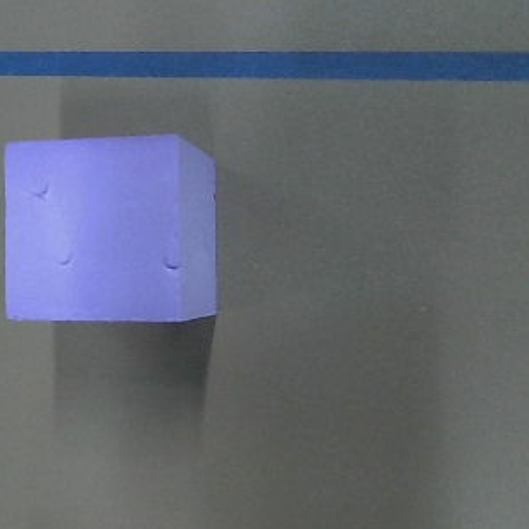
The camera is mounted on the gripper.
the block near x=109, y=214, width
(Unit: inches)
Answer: I'd estimate 3.1 inches.
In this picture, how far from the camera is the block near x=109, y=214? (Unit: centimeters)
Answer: About 26.2 centimeters from the camera.
